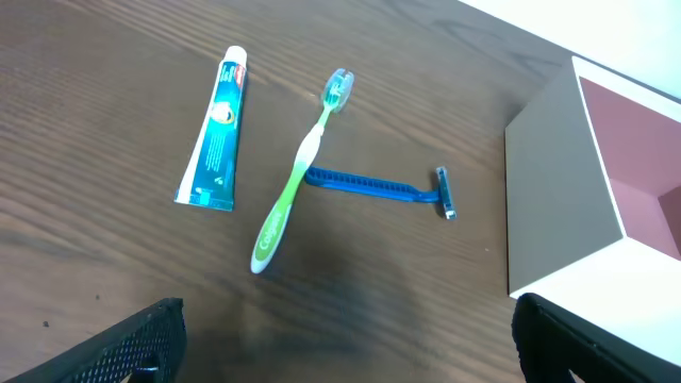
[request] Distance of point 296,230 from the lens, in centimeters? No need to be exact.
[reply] 23cm.
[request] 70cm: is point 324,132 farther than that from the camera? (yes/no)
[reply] No.
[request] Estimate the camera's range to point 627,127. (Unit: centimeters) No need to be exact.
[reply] 32cm.
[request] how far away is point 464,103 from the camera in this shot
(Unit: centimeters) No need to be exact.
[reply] 36cm.
